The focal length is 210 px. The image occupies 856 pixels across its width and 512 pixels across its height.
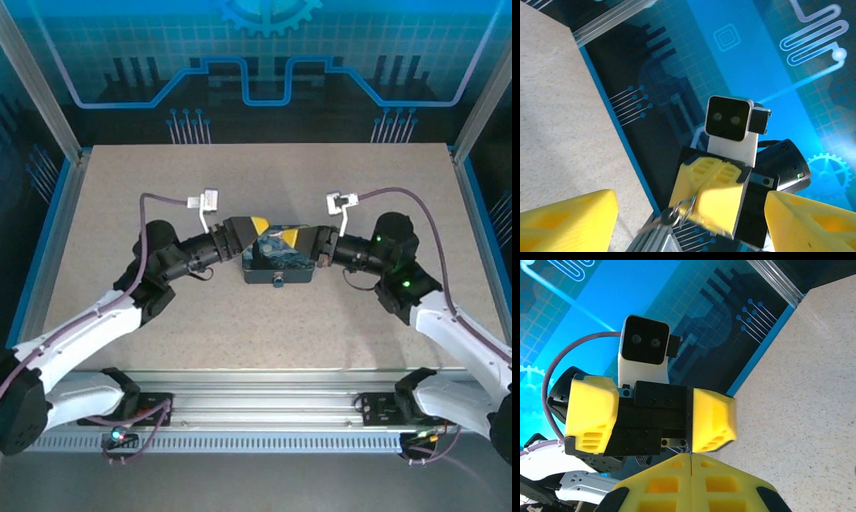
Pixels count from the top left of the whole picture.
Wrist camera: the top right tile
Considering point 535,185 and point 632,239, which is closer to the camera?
point 535,185

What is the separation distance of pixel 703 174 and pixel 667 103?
603 mm

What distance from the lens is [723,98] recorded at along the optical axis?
0.652ft

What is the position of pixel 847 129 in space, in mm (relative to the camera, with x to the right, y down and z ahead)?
(508, 13, 642)

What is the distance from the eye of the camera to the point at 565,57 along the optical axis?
24.08 inches

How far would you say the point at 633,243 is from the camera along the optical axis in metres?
0.525

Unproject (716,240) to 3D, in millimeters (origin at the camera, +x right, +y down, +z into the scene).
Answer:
(102, 406, 720)

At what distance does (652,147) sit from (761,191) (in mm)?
596

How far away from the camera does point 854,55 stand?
0.624m

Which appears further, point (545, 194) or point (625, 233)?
point (625, 233)

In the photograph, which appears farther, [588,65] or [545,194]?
[588,65]

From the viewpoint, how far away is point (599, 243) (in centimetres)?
7.7

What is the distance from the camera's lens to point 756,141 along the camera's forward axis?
0.200 metres

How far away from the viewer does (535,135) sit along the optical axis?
40.2cm

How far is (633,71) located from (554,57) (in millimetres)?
255

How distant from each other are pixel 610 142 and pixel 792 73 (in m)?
0.622

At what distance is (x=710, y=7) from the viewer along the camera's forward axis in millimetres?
691
